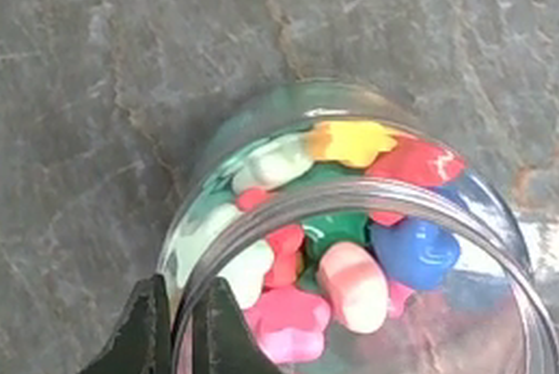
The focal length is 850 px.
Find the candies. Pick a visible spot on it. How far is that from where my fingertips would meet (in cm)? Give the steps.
Where the fingertips would meet: pixel (186, 295), depth ≈ 14.9 cm
Candies: pixel (346, 249), depth ≈ 19.7 cm
Forward = object depth − fingertip depth = 19.7 − 14.9 = 4.8 cm
Right of the fingertips ≈ 3.7 cm
Down from the fingertips ≈ -0.5 cm
Straight-line distance = √(forward² + right² + down²) = √(4.8² + 3.7² + (-0.5)²) = 6.1 cm
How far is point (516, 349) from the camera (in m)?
0.17
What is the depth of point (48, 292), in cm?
26.4
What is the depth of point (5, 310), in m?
0.27
